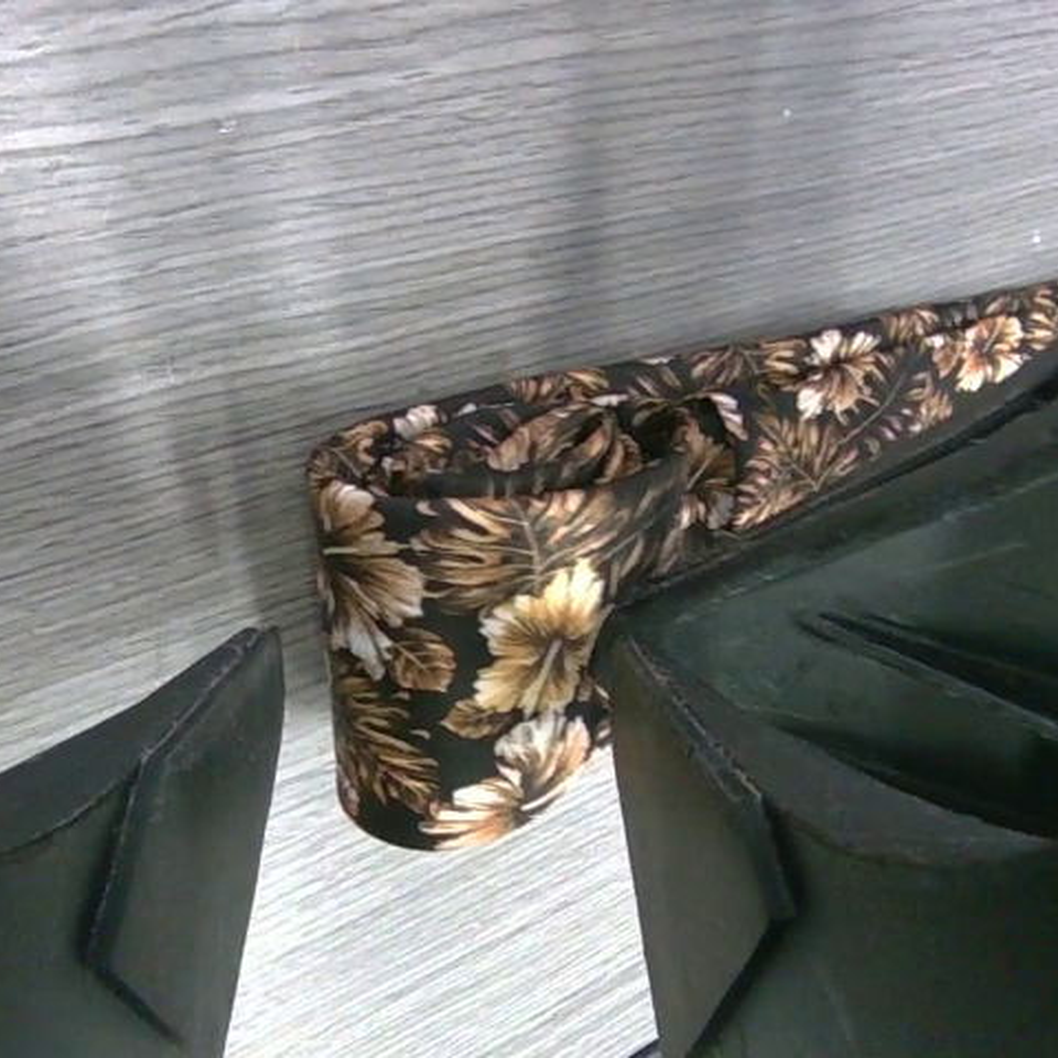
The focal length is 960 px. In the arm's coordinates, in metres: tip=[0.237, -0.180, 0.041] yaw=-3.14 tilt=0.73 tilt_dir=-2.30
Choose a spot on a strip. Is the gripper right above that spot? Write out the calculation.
Strip: pixel (538, 490)
Where the gripper would land: (443, 649)
Error right in the picture ≈ 0.010 m
Error up in the picture ≈ 0.027 m
Picture right, in the arm's axes = (cos(yaw), sin(yaw)) = (cos(-3.14), sin(-3.14)) = (-1.000, -0.002)
Picture up, in the arm's axes = (-sin(yaw), cos(yaw)) = (0.002, -1.000)
Move = error right × picture right + error up × picture up = 0.010 × (-1.000, -0.002) + 0.027 × (0.002, -1.000) = (-0.010, -0.027) m
Goal = tip + move = (0.237, -0.180) + (-0.010, -0.027) = (0.227, -0.207) m
Length of the move = √((-0.010)² + (-0.027)²) = 0.029 m
Lined up (within 0.02 m)? 0.029 ≥ 0.02, so no
